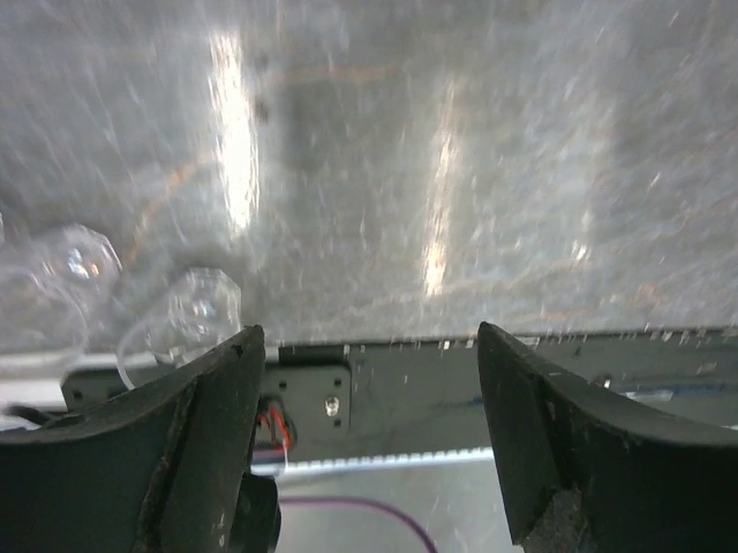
How far is the surface at [388, 186] from where the picture was taken? In m, please. Roughly is fine. -> 0.28 metres
Checking: how far is the surface at [100, 70] from my camera right now? In m, please. Roughly is fine. -> 0.23 metres
How far away does the surface at [186, 30] sit from the point where this was shot? In m, please. Roughly is fine. -> 0.23 metres
Say the depth of the surface at [399, 74]. In m, please. Roughly is fine. -> 0.25 metres
